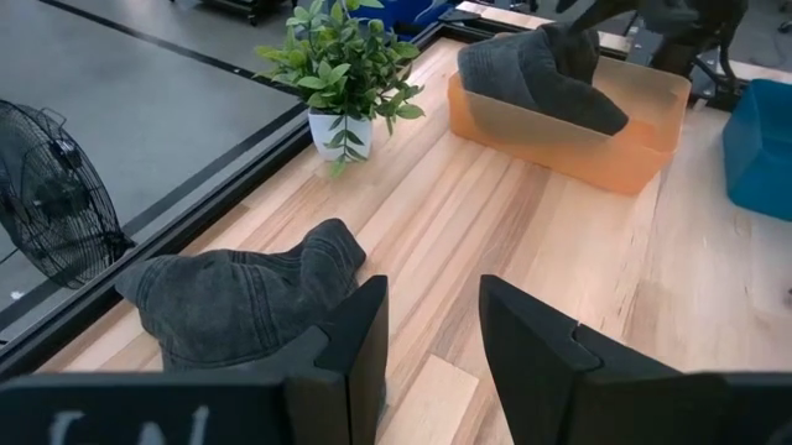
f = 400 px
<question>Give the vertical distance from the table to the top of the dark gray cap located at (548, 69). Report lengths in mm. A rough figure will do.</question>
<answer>Measured up from the table, the highest point of the dark gray cap located at (548, 69) is at 123 millimetres.</answer>
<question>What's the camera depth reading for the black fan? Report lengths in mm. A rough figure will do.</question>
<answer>From where the picture was taken, the black fan is about 1164 millimetres away.</answer>
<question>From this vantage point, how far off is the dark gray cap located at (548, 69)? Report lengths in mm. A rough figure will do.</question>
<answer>The dark gray cap located at (548, 69) sits 415 millimetres from the camera.</answer>
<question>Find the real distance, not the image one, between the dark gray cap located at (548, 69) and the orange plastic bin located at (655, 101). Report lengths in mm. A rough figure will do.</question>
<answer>The estimated distance from the orange plastic bin located at (655, 101) to the dark gray cap located at (548, 69) is 191 millimetres.</answer>
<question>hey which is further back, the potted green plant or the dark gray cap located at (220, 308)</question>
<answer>Between the potted green plant and the dark gray cap located at (220, 308), the one lying at greater depth is the potted green plant.</answer>
